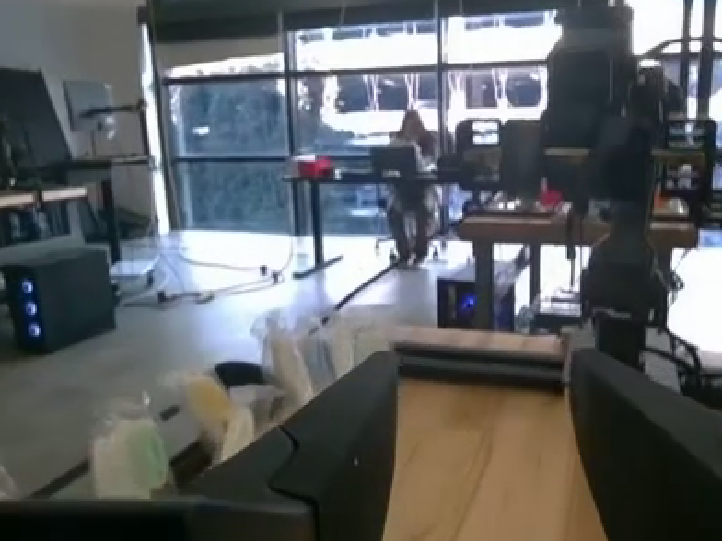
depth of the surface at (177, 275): 480.8 centimetres
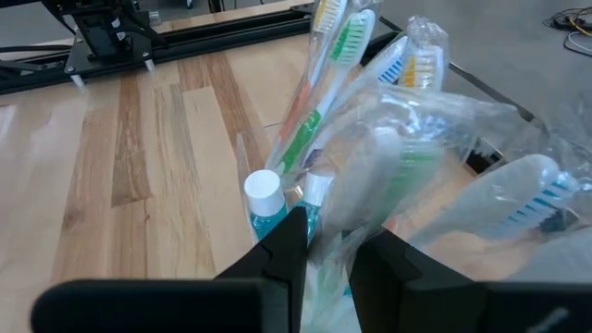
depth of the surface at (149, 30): 48.8 centimetres
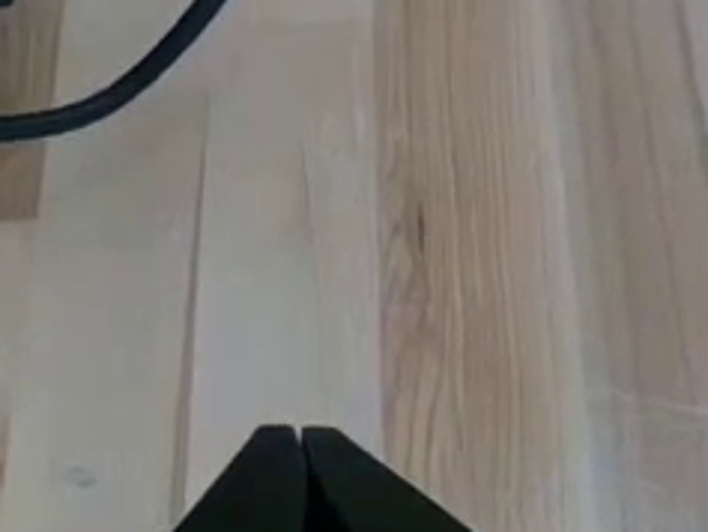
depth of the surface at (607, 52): 25.6 centimetres
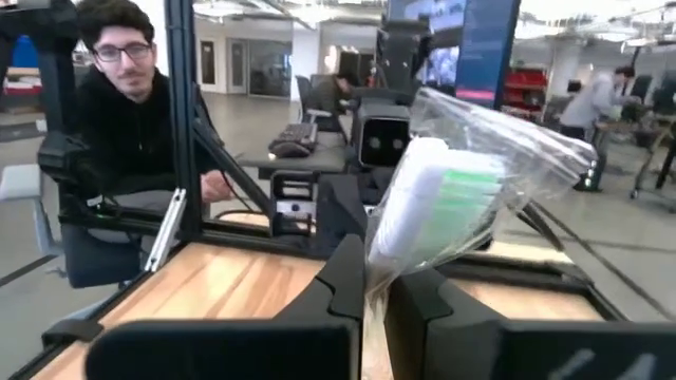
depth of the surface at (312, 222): 28.7 centimetres
